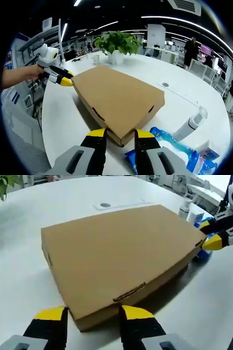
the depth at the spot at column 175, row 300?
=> 22.8 cm.
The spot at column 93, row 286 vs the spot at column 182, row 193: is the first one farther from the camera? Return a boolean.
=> False
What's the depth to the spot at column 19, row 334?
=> 13.7 cm.
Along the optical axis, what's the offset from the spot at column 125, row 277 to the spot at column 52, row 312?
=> -4.2 cm.
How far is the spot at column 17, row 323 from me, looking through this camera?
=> 14.8 cm.
